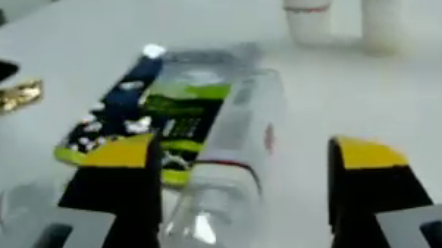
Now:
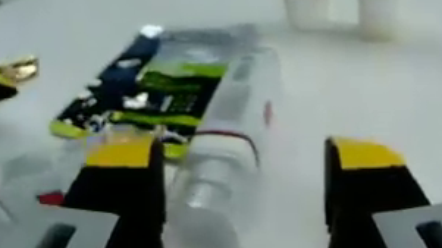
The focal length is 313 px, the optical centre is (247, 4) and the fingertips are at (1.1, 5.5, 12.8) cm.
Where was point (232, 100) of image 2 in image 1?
[234, 126]
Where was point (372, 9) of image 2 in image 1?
[375, 21]
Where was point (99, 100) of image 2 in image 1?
[102, 124]
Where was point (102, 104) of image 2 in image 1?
[105, 129]
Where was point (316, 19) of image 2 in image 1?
[319, 34]
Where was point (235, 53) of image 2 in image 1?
[236, 77]
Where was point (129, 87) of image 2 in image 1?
[132, 111]
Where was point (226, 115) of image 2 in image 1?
[228, 142]
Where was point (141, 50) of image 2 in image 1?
[144, 72]
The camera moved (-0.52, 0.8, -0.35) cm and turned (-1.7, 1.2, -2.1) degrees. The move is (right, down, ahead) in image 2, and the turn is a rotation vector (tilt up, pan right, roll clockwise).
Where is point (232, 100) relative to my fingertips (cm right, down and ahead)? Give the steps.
In image 1: (234, 126)
Lens distortion: too large to triangulate
Estimated depth: about 15.2 cm
Right of the camera: about -0.7 cm
Down from the camera: about 4.9 cm
From the fingertips = (right, down, depth) - fingertips = (-0.7, 4.9, 15.2) - (1.1, 5.5, 12.8) = (-1.8, -0.6, 2.4) cm
Between the fingers? no
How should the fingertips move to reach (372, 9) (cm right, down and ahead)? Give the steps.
In image 1: (375, 21)
Lens distortion: small
With the camera's turn undone = (375, 21) rotated by (1.7, -1.2, 2.1) degrees = (367, 16)
Parallax in y = 16 - 9 = 7 px, too small to triangulate
Estimated depth: about 23.9 cm
Right of the camera: about 10.1 cm
Down from the camera: about 0.4 cm
From the fingertips = (right, down, depth) - fingertips = (10.1, 0.4, 23.9) - (1.1, 5.5, 12.8) = (9.0, -5.1, 11.1) cm
Between the fingers? no
